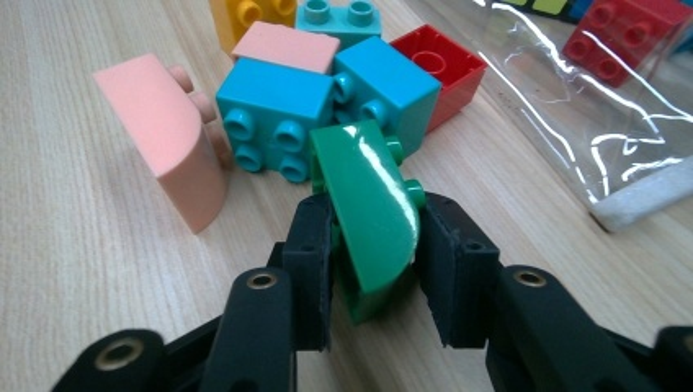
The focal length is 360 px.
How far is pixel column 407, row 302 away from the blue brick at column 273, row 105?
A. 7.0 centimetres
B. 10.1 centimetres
A
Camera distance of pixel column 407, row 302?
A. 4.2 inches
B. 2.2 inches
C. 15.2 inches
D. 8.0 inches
A
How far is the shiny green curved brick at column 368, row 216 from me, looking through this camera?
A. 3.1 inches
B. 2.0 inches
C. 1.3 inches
A
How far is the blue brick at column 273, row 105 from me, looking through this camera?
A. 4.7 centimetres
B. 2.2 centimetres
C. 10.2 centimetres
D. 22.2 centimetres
C
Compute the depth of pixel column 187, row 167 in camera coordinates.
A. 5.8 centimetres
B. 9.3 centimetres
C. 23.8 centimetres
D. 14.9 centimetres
B
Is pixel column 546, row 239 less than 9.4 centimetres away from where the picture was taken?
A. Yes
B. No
B
